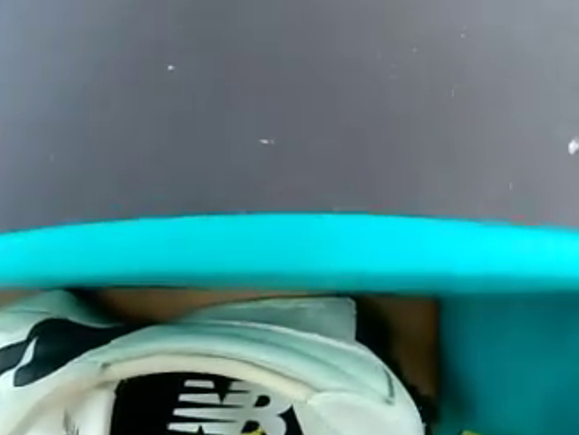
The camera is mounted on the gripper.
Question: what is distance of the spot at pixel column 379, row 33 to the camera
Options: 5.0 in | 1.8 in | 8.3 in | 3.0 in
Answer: 8.3 in

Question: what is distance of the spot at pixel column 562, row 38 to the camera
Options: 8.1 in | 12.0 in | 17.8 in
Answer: 8.1 in

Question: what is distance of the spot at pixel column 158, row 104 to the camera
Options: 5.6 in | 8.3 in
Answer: 8.3 in

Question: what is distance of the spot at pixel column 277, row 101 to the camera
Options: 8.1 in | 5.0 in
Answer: 8.1 in

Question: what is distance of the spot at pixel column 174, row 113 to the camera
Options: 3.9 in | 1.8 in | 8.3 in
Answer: 8.3 in

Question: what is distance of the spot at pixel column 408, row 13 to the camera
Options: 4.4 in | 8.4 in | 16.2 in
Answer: 8.4 in

